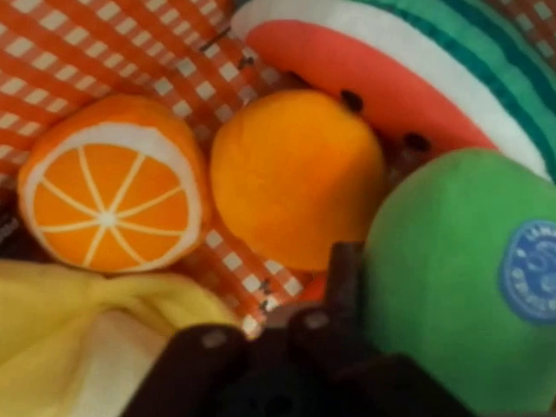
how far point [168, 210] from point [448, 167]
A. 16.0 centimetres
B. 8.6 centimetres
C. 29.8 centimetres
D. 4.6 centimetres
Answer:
B
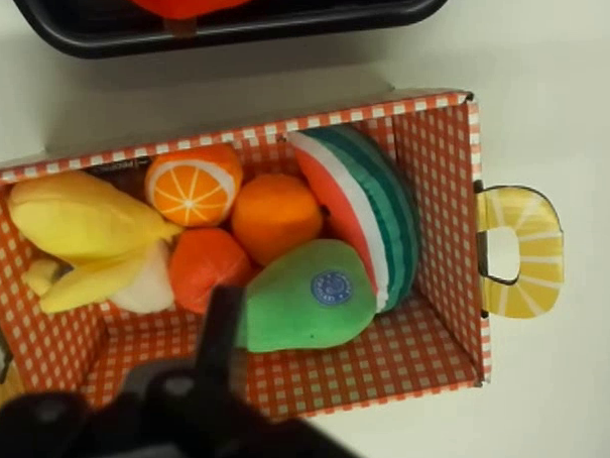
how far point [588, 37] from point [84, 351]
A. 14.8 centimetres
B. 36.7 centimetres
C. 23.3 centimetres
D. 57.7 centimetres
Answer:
B
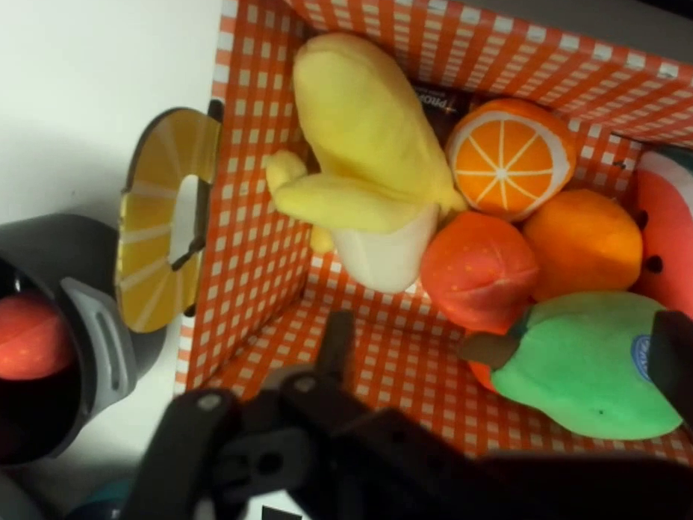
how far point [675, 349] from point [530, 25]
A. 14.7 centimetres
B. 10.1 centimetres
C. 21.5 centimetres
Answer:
B
